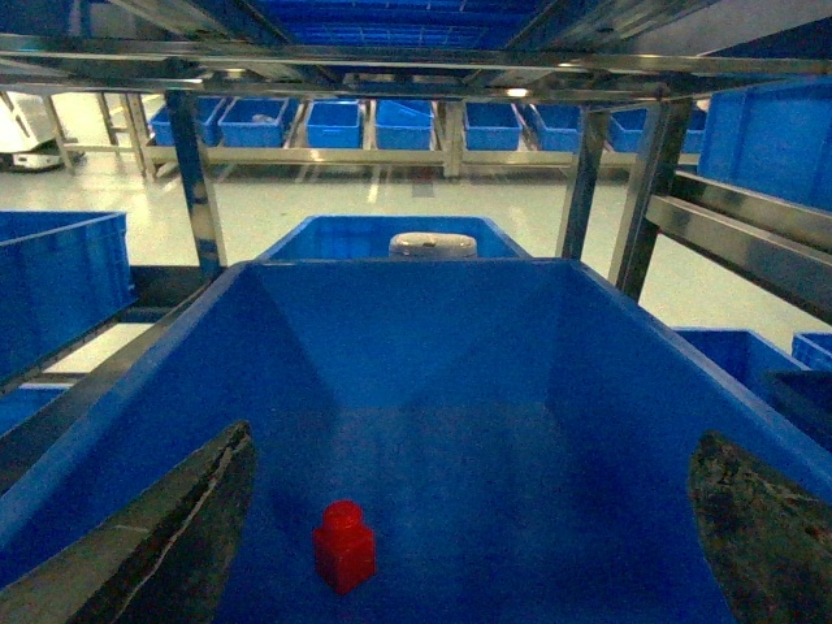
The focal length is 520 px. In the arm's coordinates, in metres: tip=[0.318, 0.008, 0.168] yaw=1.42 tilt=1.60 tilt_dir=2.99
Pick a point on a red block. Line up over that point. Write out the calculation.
Red block: pixel (345, 542)
Spot straight below the gripper: below the image
Offset right in the image ≈ -0.060 m
Offset up in the image ≈ 0.153 m
Image right, in the arm's axes = (cos(yaw), sin(yaw)) = (cos(1.42), sin(1.42)) = (0.150, 0.989)
Image up, in the arm's axes = (-sin(yaw), cos(yaw)) = (-0.989, 0.150)
Move = offset right × image right + offset up × image up = -0.060 × (0.150, 0.989) + 0.153 × (-0.989, 0.150) = (-0.160, -0.036) m
Target = tip + move = (0.318, 0.008) + (-0.160, -0.036) = (0.158, -0.028) m
Length of the move = √((-0.160)² + (-0.036)²) = 0.164 m
Lined up to begin with (within 0.02 m)? 0.164 ≥ 0.02, so no
